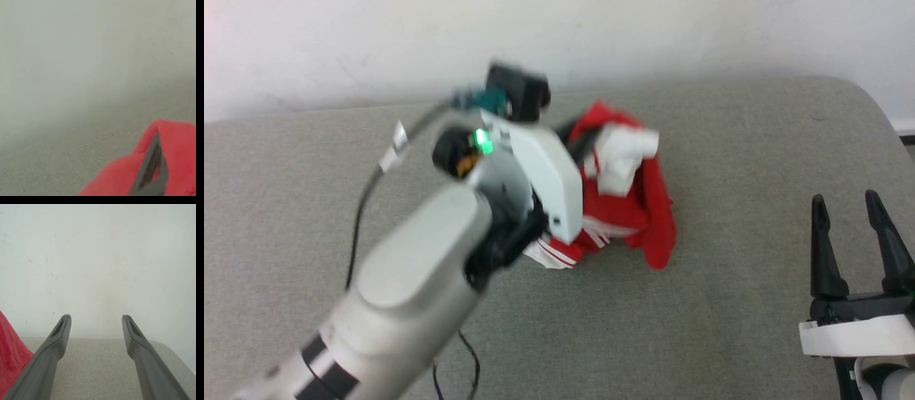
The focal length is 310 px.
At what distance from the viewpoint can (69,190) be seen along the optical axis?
1.196 feet

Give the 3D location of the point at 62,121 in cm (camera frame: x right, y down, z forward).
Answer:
(-5.6, 4.0, 56.3)

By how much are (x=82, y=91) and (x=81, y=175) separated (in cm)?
18.5

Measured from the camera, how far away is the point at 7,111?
505 millimetres

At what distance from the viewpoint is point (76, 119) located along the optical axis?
0.57 metres

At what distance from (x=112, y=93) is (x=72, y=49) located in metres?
0.13

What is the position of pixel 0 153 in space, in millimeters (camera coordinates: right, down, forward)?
(-145, 86, 551)

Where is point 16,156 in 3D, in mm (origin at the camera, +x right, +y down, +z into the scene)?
(-93, 70, 417)

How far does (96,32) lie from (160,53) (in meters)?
0.14

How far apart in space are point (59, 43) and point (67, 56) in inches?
0.99

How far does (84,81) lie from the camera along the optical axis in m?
0.53

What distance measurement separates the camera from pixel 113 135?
0.44 metres

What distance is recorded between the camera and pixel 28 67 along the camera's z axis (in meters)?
0.47

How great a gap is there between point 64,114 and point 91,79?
0.07 m

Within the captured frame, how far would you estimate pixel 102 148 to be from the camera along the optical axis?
16.46 inches

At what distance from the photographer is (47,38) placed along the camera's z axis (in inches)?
17.80

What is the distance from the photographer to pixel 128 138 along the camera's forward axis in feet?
1.42
